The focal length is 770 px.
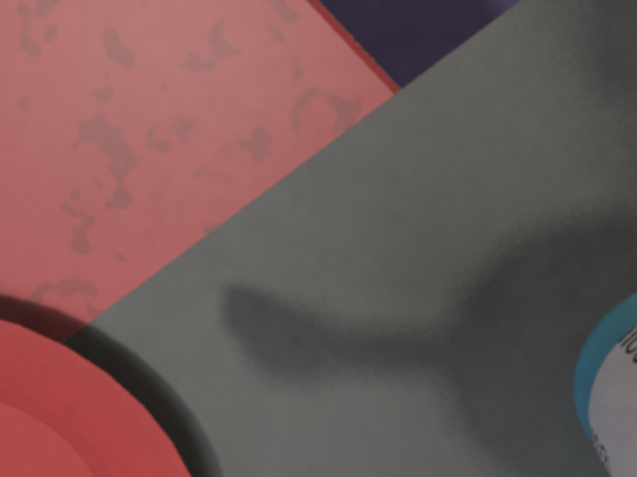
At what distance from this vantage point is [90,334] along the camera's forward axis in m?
0.23

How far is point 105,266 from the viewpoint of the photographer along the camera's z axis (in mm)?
224

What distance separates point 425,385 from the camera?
23.3 centimetres

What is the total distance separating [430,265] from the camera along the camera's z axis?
22.2 centimetres

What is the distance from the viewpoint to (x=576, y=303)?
22.5 centimetres

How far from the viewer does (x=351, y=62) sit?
0.21m

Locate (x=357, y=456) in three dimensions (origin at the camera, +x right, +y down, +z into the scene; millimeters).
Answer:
(12, 68, 241)

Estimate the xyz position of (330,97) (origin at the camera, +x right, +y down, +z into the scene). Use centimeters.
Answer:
(0.3, -3.8, 20.9)

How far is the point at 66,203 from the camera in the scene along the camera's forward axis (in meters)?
0.22

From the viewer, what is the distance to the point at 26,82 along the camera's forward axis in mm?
209

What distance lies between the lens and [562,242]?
8.63 inches
